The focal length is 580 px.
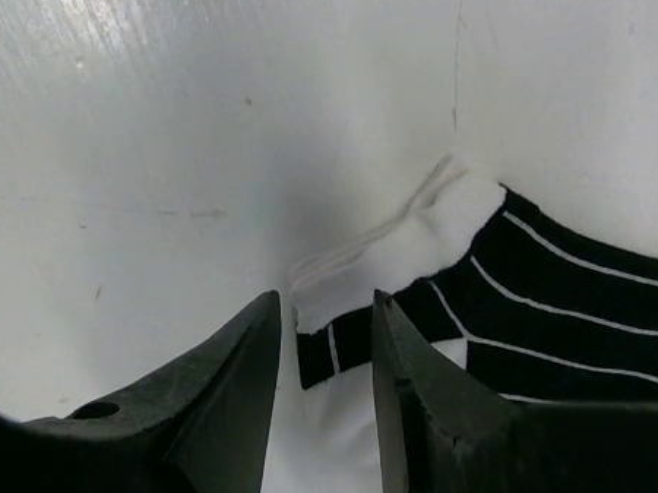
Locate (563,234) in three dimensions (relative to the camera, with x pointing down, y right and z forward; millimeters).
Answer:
(-3, 70, 168)

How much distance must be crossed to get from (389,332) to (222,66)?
8.1 centimetres

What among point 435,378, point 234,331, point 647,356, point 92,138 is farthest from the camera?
point 647,356

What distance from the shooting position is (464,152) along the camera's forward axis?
0.527 feet

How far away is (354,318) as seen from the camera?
0.164 meters

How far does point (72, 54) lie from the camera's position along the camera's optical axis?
14.4 centimetres

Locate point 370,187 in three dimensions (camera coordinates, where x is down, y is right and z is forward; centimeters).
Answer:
(-1.7, 1.2, 16.2)

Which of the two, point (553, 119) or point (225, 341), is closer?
point (225, 341)

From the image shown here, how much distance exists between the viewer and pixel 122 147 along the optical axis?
153 millimetres

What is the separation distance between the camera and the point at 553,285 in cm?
16.8

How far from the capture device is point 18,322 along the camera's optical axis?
168 mm

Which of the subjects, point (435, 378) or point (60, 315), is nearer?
point (435, 378)

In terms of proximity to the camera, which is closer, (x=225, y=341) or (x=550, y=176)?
(x=225, y=341)

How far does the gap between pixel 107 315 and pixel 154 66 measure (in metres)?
0.073

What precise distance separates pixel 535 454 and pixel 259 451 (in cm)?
10.1

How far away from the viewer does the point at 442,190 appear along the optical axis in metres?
0.165

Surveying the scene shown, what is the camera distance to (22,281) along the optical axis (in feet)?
0.538

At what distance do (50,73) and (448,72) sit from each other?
0.103 meters

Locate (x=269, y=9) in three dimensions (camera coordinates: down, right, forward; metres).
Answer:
(-0.060, -0.015, 0.144)

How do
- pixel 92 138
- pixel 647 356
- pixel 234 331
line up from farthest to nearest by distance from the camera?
1. pixel 647 356
2. pixel 92 138
3. pixel 234 331

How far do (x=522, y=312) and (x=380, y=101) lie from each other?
0.074m

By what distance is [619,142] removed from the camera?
0.163 metres
